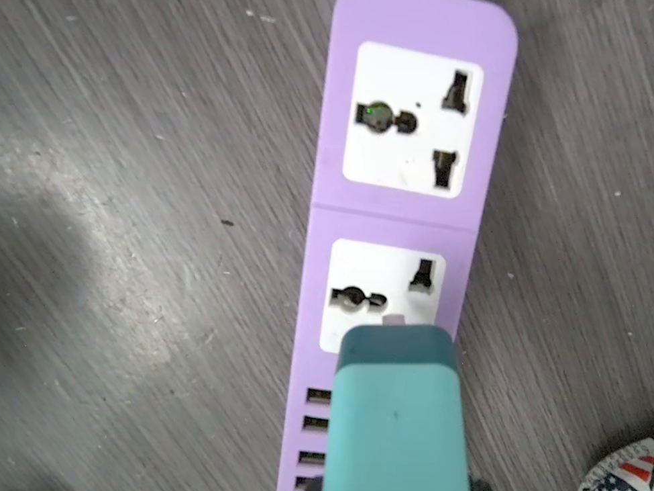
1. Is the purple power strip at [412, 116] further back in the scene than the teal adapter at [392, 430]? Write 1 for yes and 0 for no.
1
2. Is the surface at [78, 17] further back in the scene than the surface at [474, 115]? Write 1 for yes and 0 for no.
1
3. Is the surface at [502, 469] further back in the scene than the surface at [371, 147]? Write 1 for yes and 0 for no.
1
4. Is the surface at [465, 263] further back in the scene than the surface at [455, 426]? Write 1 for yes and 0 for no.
1
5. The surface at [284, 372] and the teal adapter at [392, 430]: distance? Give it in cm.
9.1 centimetres.
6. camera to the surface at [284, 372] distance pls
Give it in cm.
17.5 centimetres.
